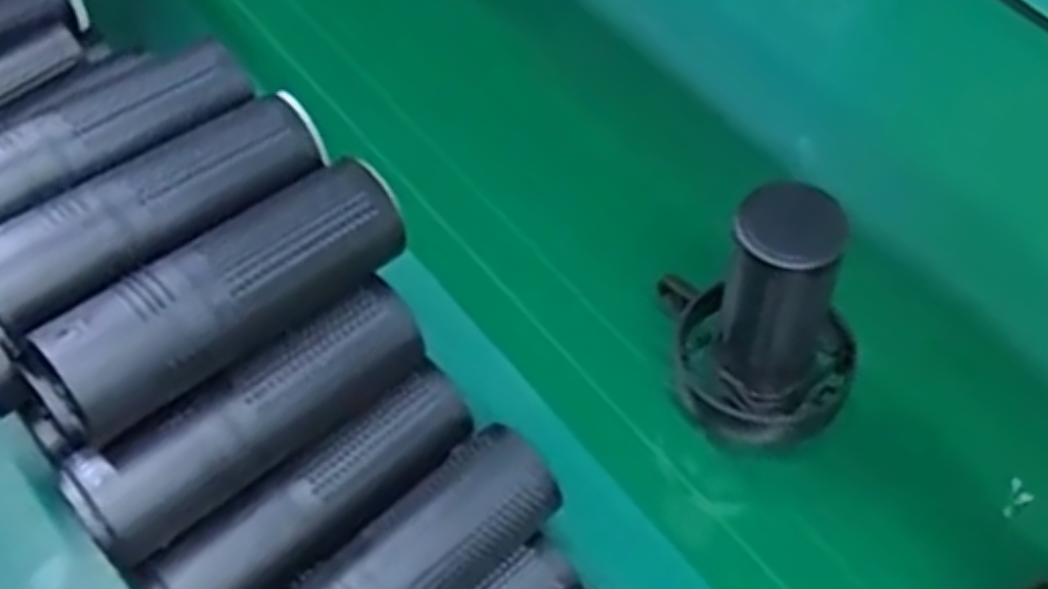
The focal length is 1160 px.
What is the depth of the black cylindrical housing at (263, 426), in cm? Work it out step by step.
Edges: (84, 524), (407, 310)
Real size: about 17.7 cm
Size in the image = sqrt((407 - 84)^2 + (524 - 310)^2) = 387 px
Depth = focal length * real size / size in the image = 1160 * 17.7 / 387 = 53.1 cm
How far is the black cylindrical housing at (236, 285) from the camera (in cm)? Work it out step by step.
Edges: (42, 405), (389, 191)
Real size: about 18.0 cm
Size in the image = sqrt((389 - 42)^2 + (405 - 191)^2) = 408 px
Depth = focal length * real size / size in the image = 1160 * 18.0 / 408 = 51.2 cm
